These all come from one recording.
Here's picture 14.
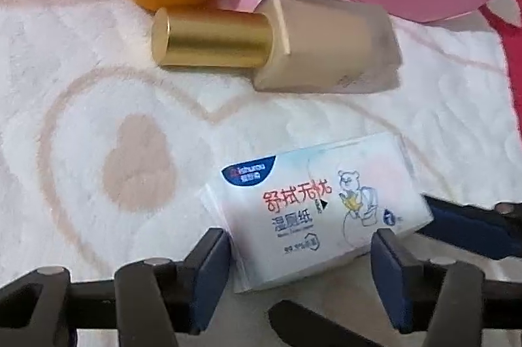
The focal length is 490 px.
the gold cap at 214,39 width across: 23 mm
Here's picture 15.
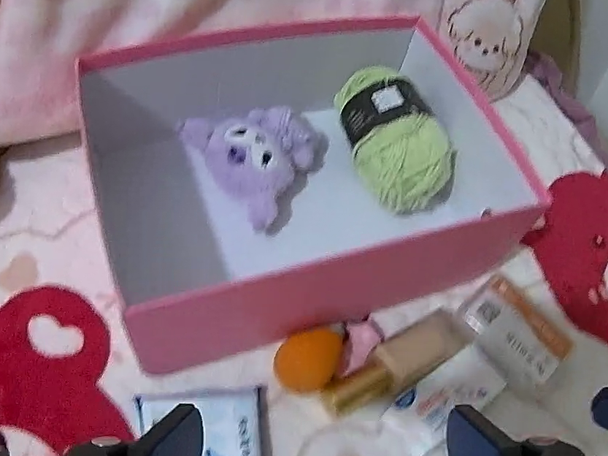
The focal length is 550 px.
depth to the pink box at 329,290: 322 mm
